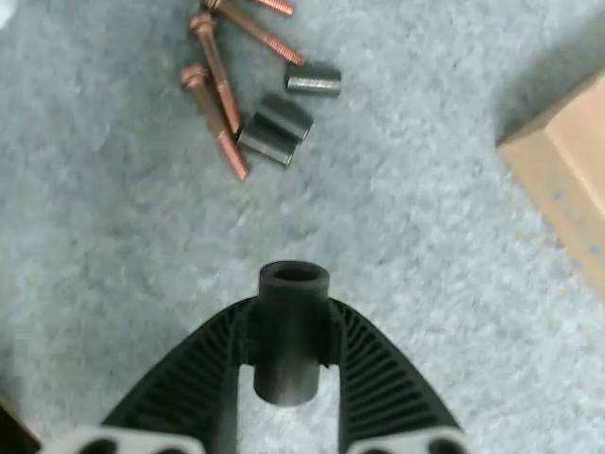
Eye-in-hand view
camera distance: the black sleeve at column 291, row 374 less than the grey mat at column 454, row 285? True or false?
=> true
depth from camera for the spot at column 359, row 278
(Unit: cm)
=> Roughly 27.4 centimeters from the viewpoint.
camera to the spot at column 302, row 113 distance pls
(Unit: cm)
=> Around 26.6 centimeters.
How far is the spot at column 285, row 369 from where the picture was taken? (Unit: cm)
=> Roughly 11.0 centimeters from the viewpoint.
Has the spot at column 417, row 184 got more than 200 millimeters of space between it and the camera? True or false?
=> true
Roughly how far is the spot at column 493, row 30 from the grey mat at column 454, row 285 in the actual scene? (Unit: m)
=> Estimated: 0.182 meters.
